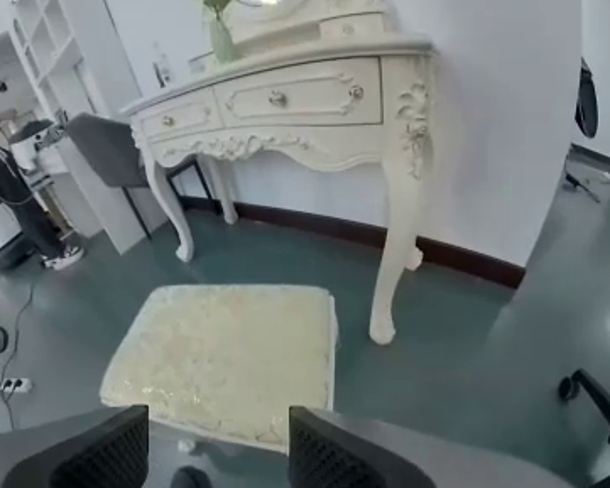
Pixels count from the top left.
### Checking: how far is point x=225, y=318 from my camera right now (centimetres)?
37.7 centimetres

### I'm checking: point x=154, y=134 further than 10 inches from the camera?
Yes

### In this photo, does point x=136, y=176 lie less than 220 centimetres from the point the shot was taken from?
Yes

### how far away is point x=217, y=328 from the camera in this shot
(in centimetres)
36.1 centimetres

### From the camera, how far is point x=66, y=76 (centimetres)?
119.1 centimetres

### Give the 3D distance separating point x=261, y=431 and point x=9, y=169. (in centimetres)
181.7 centimetres

